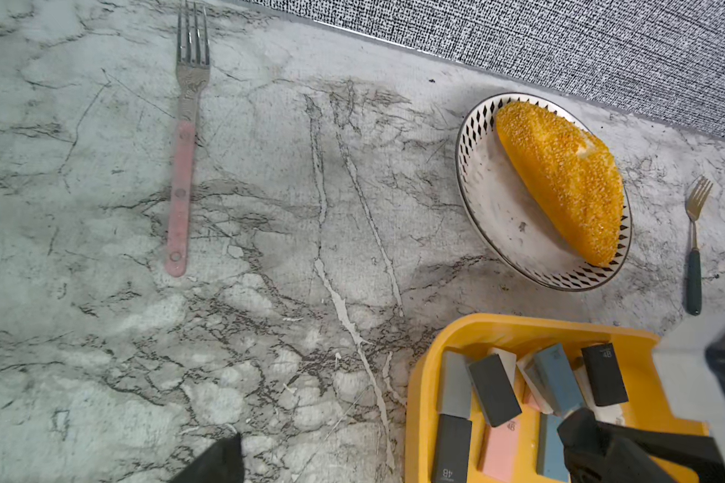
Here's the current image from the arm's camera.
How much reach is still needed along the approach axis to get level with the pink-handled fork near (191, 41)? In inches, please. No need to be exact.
~11 inches
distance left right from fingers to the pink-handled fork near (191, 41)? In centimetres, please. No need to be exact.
19 centimetres to the left
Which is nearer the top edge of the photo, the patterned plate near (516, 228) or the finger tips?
the patterned plate near (516, 228)
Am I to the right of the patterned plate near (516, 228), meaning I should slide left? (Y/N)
N
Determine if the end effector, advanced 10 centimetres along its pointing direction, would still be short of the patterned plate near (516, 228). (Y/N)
Y
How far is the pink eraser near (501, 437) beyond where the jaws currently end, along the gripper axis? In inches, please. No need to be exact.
~5 inches
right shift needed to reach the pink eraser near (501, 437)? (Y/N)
Y
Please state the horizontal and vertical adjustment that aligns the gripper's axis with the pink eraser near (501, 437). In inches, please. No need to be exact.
3 inches to the right, then 6 inches down
